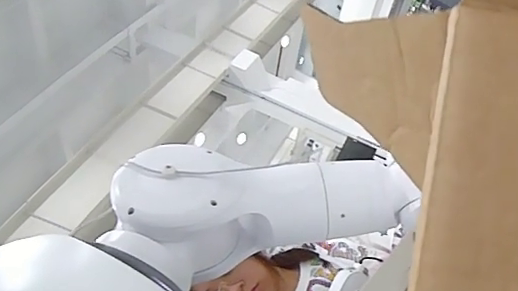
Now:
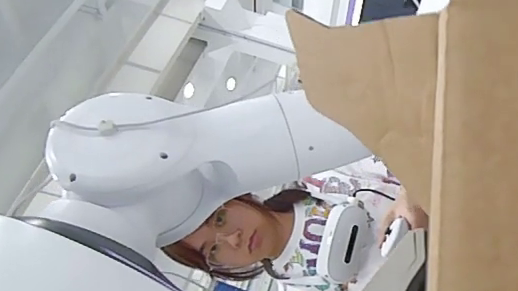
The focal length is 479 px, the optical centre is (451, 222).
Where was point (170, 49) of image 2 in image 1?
[190, 99]
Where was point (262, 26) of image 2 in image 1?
[282, 90]
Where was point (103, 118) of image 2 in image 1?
[168, 163]
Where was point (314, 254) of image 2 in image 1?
out of view
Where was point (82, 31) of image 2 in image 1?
[108, 70]
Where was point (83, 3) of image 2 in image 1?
[115, 45]
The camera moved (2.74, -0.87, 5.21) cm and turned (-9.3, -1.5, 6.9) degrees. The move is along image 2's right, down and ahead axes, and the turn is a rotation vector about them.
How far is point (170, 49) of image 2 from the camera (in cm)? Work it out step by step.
Same point in image 1: (190, 99)
Lens distortion: too large to triangulate
Depth by eye: about 532.0 cm
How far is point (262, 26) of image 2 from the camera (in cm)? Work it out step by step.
Same point in image 1: (282, 90)
Lens distortion: small
Without the rotation = (282, 90) rotated by (9.3, 1.5, -6.9) degrees = (267, 26)
Parallax in x = 267 - 262 = 5 px, too small to triangulate
Depth by eye: about 567.1 cm
